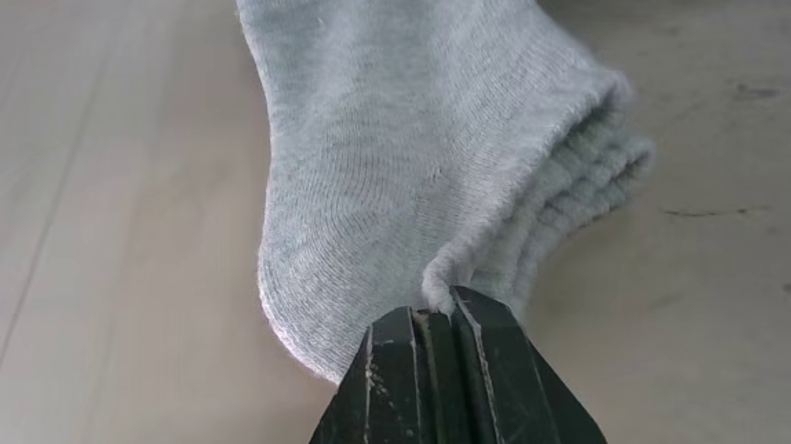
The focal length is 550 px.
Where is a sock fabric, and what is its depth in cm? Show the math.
Location: (448, 138)
Endpoints: (270, 172), (642, 140)
Apparent span = √((642 − 270)² + (172 − 140)²) = 373 px
Actual span ≈ 8.7 cm
Depth = focal length × actual span / apparent span = 550 × 8.7 / 373 = 12.8 cm
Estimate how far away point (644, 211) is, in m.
0.114
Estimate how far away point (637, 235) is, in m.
0.112
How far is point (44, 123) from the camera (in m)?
0.216
